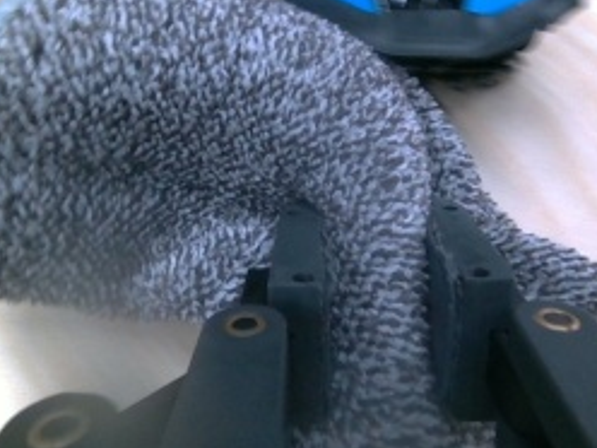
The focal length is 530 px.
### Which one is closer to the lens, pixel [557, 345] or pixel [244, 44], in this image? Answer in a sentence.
The closer one is pixel [557, 345].

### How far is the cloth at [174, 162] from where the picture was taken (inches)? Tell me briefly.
Around 3.4 in.

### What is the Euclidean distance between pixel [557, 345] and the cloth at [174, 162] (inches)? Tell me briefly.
approx 2.5 in

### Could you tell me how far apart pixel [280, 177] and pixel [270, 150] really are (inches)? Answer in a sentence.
It's about 0.2 in.

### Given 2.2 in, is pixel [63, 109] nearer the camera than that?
no

